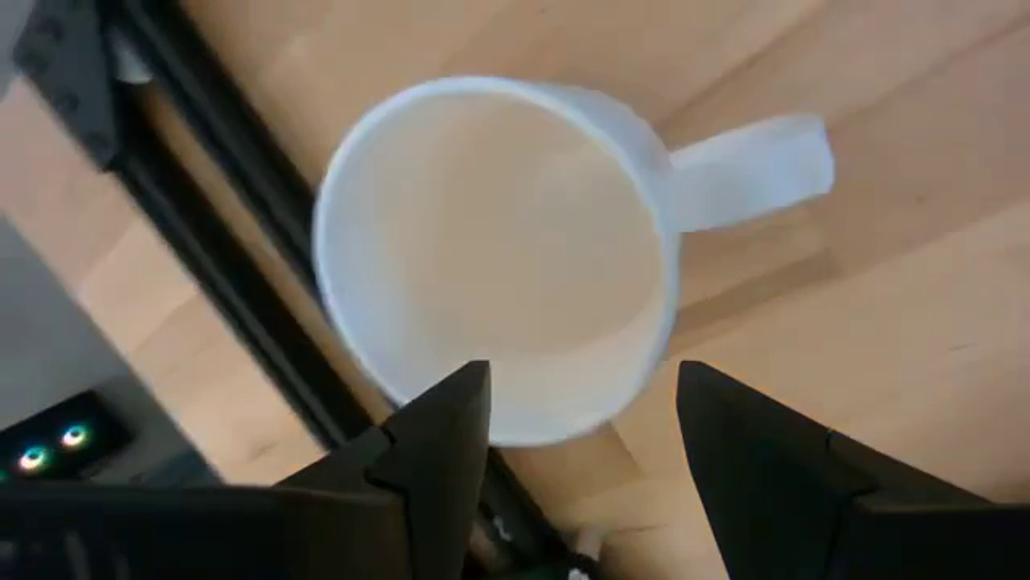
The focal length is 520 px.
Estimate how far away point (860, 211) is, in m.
0.158
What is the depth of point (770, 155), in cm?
15.7
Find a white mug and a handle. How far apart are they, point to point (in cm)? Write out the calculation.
White mug: at (509, 207), depth ~ 17.7 cm
Handle: at (757, 169), depth ~ 15.9 cm
Difference in the image plane ~ 7.7 cm
Depth difference = 17.7 - 15.9 = 1.8 cm
Straight-line distance = sqrt(difference in the image plane**2 + depth difference**2) = sqrt(7.7**2 + 1.8**2) = 7.9 cm
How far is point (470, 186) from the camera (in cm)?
16.9
